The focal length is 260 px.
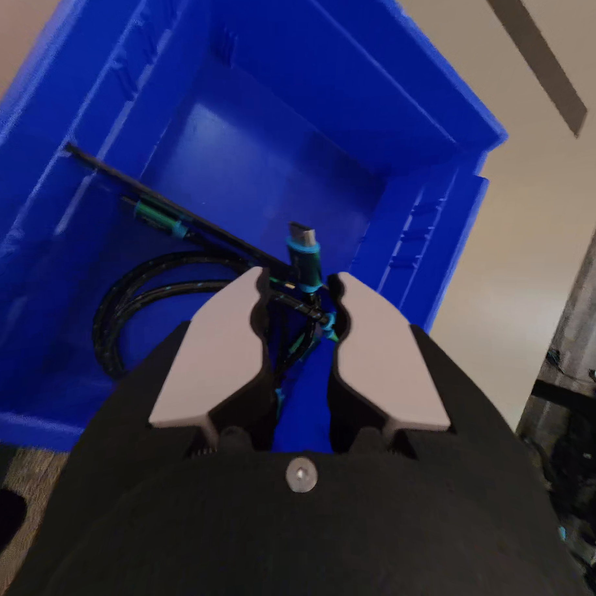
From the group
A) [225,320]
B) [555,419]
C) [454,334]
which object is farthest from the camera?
[555,419]

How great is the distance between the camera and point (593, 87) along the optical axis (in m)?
0.365

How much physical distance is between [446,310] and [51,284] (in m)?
0.350

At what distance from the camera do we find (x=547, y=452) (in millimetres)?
1697

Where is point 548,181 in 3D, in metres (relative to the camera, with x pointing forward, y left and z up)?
(0.349, -0.341, 0.158)

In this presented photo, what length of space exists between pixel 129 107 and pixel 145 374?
0.495 ft

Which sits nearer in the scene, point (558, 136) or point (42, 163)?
point (42, 163)

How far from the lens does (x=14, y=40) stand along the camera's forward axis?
16.0 centimetres

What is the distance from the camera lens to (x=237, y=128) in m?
0.209

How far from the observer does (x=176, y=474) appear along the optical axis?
50 millimetres

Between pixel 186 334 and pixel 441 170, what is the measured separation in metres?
0.222

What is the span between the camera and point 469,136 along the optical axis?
18.0 centimetres

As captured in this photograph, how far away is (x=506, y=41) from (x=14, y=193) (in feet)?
1.579

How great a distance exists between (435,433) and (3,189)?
16.2 centimetres

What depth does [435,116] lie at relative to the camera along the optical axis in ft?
0.584

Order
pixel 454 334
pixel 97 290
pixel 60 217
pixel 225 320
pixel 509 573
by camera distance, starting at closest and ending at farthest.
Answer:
pixel 509 573 < pixel 225 320 < pixel 60 217 < pixel 97 290 < pixel 454 334

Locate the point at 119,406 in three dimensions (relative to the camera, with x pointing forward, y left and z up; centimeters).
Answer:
(6.5, 4.4, -2.7)

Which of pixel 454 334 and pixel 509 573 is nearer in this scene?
pixel 509 573

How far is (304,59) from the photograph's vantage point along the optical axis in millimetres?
178

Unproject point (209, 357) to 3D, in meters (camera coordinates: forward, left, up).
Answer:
(0.078, 0.026, -0.018)

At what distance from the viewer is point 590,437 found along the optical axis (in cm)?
166.6

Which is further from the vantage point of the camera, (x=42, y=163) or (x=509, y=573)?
(x=42, y=163)

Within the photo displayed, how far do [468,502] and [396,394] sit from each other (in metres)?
0.025
